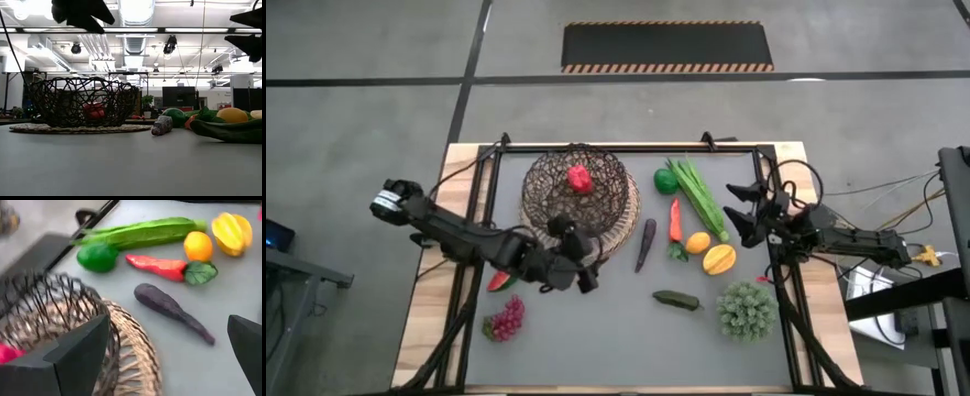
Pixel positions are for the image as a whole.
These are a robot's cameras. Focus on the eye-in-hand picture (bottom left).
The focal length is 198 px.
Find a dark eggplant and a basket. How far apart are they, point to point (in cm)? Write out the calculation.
Dark eggplant: pixel (171, 309), depth ≈ 32.2 cm
Basket: pixel (34, 314), depth ≈ 34.9 cm
Difference in the image plane ≈ 24.2 cm
Depth difference = 34.9 - 32.2 = 2.7 cm
Total distance = √(difference in the image plane² + depth difference²) = √(24.2² + 2.7²) = 24.4 cm
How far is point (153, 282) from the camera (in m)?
0.400
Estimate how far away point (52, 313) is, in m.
0.344
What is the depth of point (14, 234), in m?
2.313
